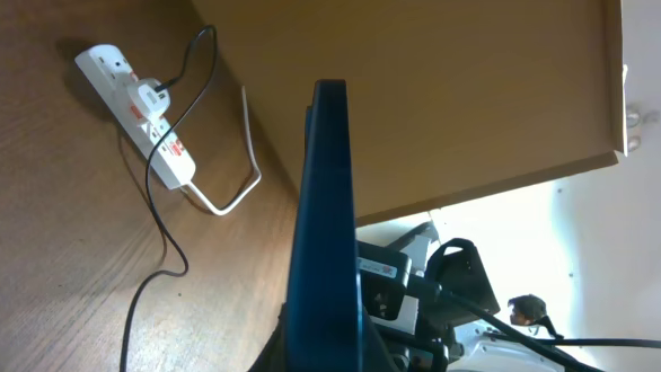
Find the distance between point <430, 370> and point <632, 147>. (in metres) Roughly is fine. 2.88 m
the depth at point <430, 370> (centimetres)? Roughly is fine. 25 cm
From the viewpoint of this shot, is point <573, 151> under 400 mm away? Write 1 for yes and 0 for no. 0
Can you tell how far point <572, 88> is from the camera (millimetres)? 785 mm
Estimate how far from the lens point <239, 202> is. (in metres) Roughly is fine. 0.71 m
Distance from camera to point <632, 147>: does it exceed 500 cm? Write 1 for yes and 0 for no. 0
